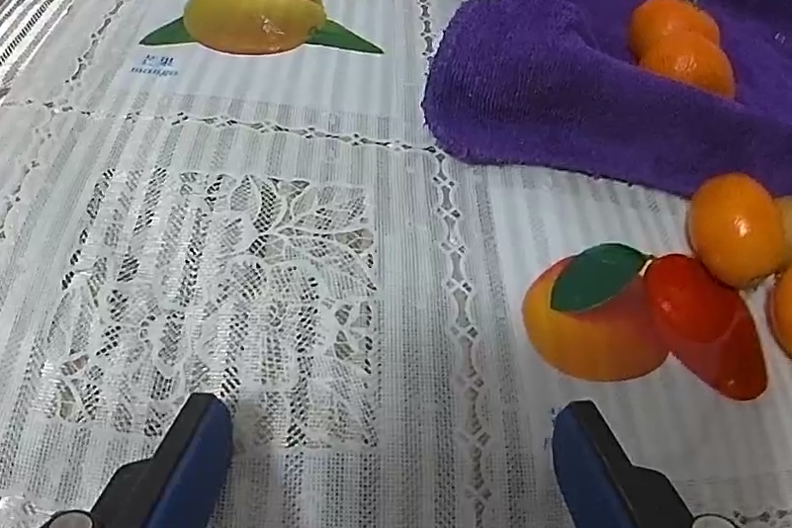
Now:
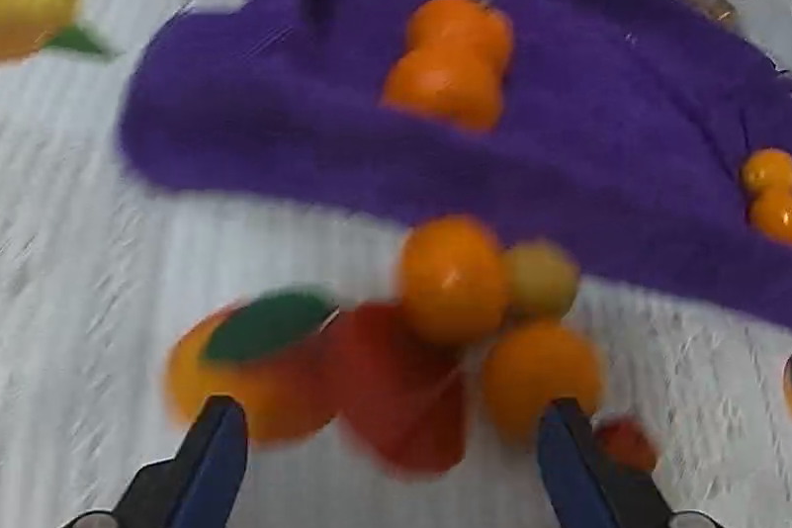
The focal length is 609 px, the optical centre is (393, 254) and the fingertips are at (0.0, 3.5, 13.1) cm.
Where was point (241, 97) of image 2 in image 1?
[548, 72]
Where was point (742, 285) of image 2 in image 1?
out of view
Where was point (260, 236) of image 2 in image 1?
[568, 201]
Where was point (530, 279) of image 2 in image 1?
out of view
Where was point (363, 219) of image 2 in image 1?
[641, 186]
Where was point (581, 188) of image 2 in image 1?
out of view
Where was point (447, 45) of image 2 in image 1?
[676, 37]
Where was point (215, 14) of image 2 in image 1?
[500, 1]
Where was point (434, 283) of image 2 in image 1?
[728, 231]
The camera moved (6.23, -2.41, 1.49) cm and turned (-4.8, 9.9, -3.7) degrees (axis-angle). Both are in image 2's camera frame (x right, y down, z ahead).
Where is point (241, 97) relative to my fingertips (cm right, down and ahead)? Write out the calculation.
In image 1: (548, 72)
Lens distortion: too large to triangulate
Estimated depth ≈ 15.8 cm
Right of the camera ≈ -4.1 cm
Down from the camera ≈ -4.3 cm
From the fingertips = (right, down, depth) − fingertips = (-4.1, -4.3, 15.8) − (0.0, 3.5, 13.1) = (-4.1, -7.8, 2.7) cm
Would the fingertips close on that exact spot? no
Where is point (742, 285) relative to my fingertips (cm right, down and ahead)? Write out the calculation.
In image 1: out of view, so can't triangulate
Estimated depth ≈ 22.7 cm
Right of the camera ≈ 14.8 cm
Down from the camera ≈ 1.3 cm
From the fingertips = (right, down, depth) − fingertips = (14.8, 1.3, 22.7) − (0.0, 3.5, 13.1) = (14.8, -2.2, 9.6) cm
Would the fingertips close on that exact spot? no
